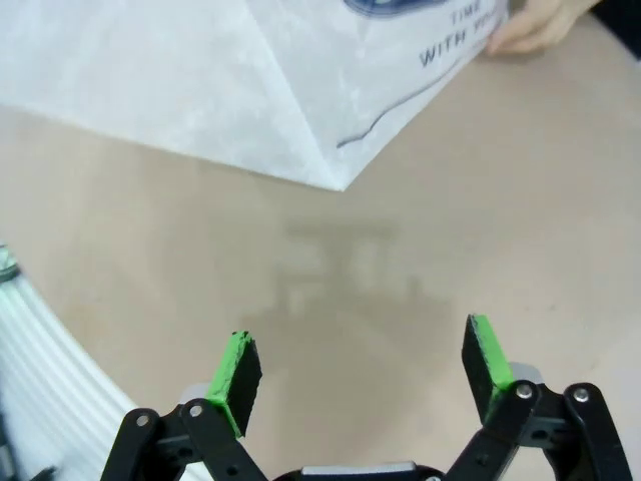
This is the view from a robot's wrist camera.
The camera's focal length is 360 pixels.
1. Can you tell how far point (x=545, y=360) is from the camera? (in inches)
Close to 10.1 inches.
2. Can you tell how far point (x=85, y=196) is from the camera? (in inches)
Close to 10.7 inches.
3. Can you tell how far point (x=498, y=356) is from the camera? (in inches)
Close to 4.1 inches.
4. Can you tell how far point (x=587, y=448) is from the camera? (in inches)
Close to 2.4 inches.
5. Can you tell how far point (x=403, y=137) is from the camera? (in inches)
Close to 10.5 inches.
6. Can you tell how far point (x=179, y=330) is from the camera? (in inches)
Close to 10.5 inches.
